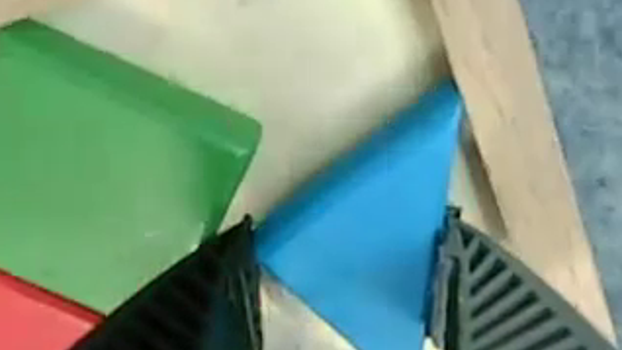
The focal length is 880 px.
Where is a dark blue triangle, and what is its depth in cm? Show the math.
Position in the image: (349, 245)
Edge pixels: (272, 213), (436, 240)
Apparent size = sqrt((436 - 272)^2 + (240 - 213)^2) = 166 px
Real size ≈ 2.3 cm
Depth = focal length * real size / apparent size = 880 * 2.3 / 166 = 12.2 cm
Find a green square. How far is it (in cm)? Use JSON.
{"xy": [100, 169], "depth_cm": 11.8}
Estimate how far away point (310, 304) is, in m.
0.12
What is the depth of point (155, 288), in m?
0.11
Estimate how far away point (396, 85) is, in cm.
11.5
